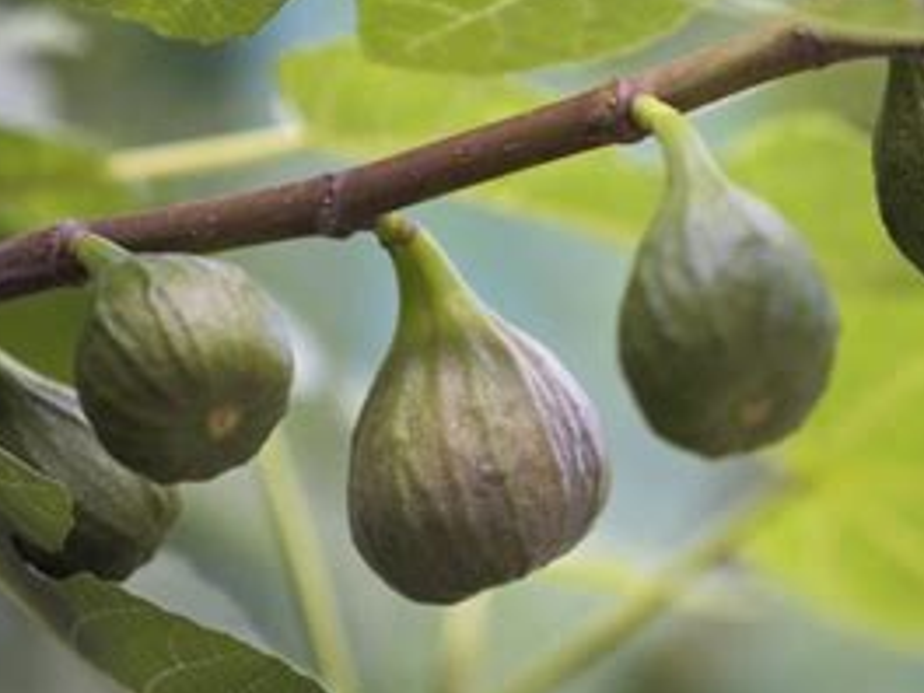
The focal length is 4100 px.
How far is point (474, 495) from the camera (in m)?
0.63
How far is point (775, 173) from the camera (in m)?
0.87
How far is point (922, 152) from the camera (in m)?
0.63
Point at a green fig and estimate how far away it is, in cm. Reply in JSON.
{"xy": [467, 442], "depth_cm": 63.4}
